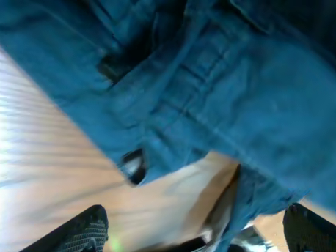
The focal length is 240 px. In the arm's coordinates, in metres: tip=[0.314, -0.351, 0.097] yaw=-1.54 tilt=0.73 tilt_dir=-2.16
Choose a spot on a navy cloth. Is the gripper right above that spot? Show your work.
Navy cloth: pixel (267, 95)
Going straight down, the gripper lands at: (102, 90)
Gap right in the picture ~ 0.073 m
Gap up in the picture ~ 0.006 m (measured in the arm's xy plane; from this camera angle, the point appears below the landing spot)
Picture right, in the arm's axes = (cos(yaw), sin(yaw)) = (cos(-1.54), sin(-1.54)) = (0.031, -1.000)
Picture up, in the arm's axes = (-sin(yaw), cos(yaw)) = (1.000, 0.031)
Move = gap right * picture right + gap up * picture up = 0.073 * (0.031, -1.000) + 0.006 * (1.000, 0.031) = (0.008, -0.073) m
New position = tip + move = (0.314, -0.351) + (0.008, -0.073) = (0.322, -0.424) m
Distance to move = sqrt(0.008**2 + (-0.073)**2) = 0.073 m
Lined up (within 0.02 m)? 0.073 >= 0.02, so no
